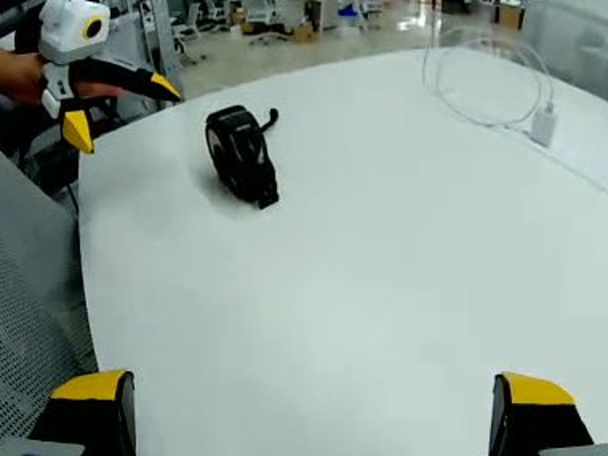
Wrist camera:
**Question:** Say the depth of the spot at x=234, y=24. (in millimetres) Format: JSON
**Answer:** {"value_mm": 4490}

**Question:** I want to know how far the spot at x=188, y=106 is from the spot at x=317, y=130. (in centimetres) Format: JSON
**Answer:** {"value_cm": 27.4}

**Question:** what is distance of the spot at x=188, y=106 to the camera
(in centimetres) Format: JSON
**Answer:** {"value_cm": 56.8}

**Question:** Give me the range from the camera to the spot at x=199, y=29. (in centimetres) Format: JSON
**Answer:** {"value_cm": 444.4}

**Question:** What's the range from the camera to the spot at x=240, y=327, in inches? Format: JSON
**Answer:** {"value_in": 9.1}

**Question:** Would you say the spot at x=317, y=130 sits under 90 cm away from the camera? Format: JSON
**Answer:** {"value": true}

